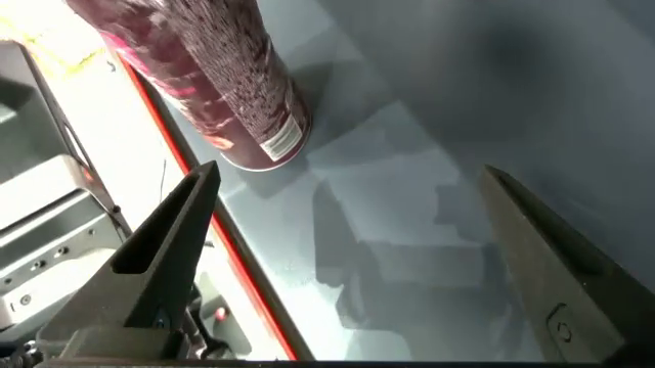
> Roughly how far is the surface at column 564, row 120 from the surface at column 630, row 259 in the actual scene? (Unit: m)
Roughly 0.096 m
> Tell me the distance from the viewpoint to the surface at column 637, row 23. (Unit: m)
Roughly 0.236 m
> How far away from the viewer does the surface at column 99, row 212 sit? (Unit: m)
Roughly 0.391 m
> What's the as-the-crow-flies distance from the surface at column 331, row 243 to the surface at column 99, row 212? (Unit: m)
Roughly 0.320 m
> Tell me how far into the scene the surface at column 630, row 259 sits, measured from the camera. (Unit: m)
Roughly 0.201 m
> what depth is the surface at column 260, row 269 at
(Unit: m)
Roughly 0.222 m
